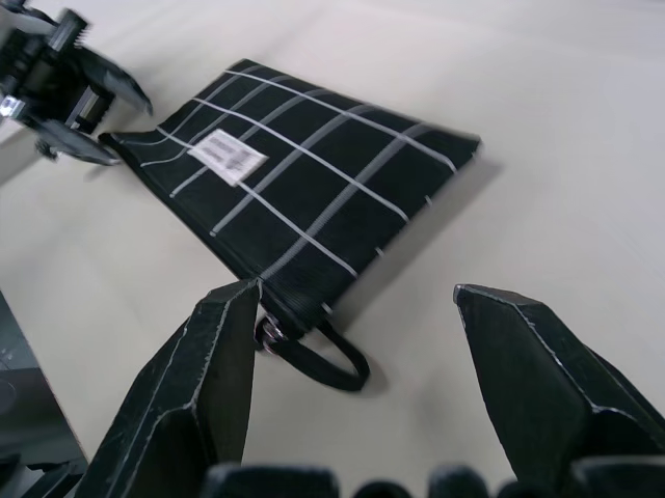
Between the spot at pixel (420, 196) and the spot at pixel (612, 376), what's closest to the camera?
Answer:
The spot at pixel (612, 376).
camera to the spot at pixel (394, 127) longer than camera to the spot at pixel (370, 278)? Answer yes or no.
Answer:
Yes.
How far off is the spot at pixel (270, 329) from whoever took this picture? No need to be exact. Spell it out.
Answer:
One hundred eighty-nine millimetres.
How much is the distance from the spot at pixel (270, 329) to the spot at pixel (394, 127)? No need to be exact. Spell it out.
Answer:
One hundred thirty-three millimetres.
